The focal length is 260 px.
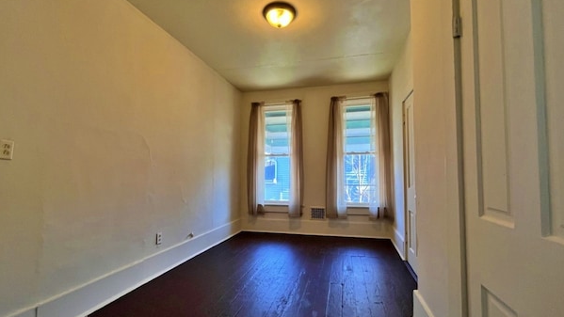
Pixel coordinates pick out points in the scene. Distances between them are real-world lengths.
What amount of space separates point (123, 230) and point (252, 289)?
1.31 metres

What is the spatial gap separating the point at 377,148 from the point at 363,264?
6.60ft

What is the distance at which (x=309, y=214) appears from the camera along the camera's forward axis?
15.4ft

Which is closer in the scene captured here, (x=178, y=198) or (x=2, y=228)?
(x=2, y=228)

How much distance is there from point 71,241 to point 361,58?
3.74 metres

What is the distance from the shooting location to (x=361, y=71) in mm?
4085

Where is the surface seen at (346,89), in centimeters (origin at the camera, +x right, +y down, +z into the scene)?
(115, -122, 468)

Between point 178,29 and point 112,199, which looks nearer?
point 112,199

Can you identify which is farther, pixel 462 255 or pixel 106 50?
pixel 106 50

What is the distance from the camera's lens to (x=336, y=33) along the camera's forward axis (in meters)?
3.01

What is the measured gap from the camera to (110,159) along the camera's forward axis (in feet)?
7.61

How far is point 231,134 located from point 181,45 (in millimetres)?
1728

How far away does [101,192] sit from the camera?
2.23m

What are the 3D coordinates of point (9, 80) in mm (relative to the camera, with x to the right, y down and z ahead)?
(-1662, -477, 1641)

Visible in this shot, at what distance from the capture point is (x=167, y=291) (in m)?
2.44

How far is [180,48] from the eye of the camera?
130 inches

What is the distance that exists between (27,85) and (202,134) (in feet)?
7.03

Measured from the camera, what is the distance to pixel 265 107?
5017 millimetres

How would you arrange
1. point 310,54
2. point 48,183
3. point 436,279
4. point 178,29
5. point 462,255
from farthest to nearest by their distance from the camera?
point 310,54 > point 178,29 > point 48,183 > point 436,279 > point 462,255

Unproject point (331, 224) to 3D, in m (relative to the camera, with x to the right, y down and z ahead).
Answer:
(0.88, 1.16, 4.60)

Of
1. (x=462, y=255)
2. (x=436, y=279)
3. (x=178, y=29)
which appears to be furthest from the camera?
(x=178, y=29)

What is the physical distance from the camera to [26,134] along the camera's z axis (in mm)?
1726

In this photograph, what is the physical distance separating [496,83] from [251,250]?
11.4ft
